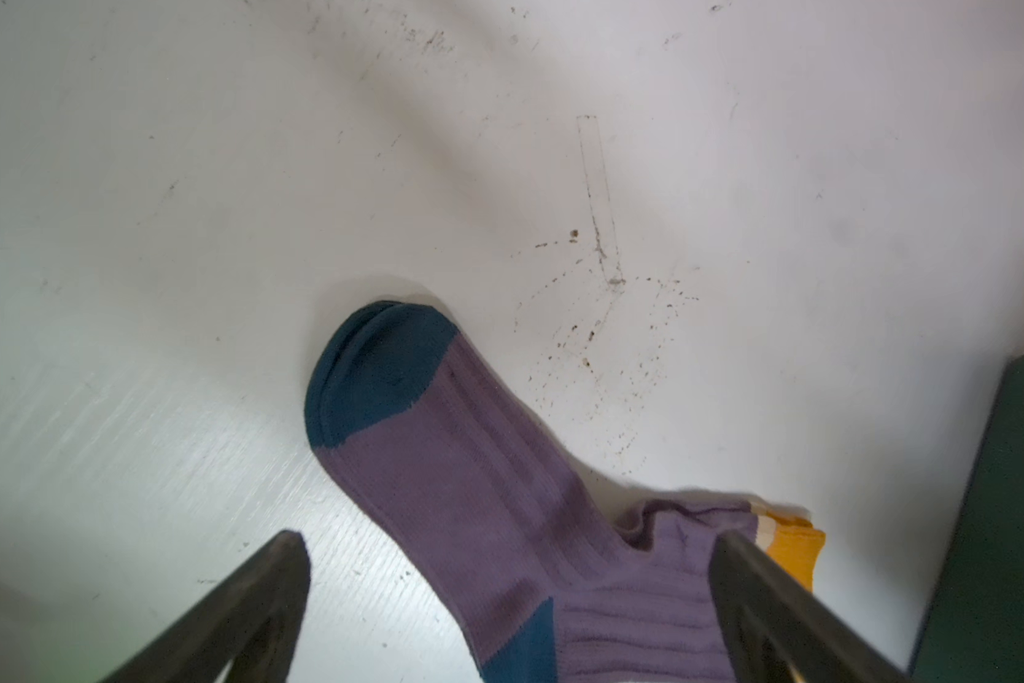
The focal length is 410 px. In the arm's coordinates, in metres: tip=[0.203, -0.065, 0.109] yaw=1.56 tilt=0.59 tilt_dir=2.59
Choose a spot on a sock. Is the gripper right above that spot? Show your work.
Sock: pixel (470, 475)
Spot straight below the gripper: (439, 451)
Error right in the picture ≈ 0.015 m
Error up in the picture ≈ -0.012 m
Picture right, in the arm's axes = (cos(yaw), sin(yaw)) = (cos(1.56), sin(1.56)) = (0.011, 1.000)
Picture up, in the arm's axes = (-sin(yaw), cos(yaw)) = (-1.000, 0.011)
Move = error right * picture right + error up * picture up = 0.015 * (0.011, 1.000) + (-0.012) * (-1.000, 0.011) = (0.012, 0.015) m
Target = tip + move = (0.203, -0.065) + (0.012, 0.015) = (0.215, -0.050) m
Distance to move = sqrt(0.012^2 + 0.015^2) = 0.019 m
Lined up (within 0.02 m)? 0.019 < 0.02, so yes
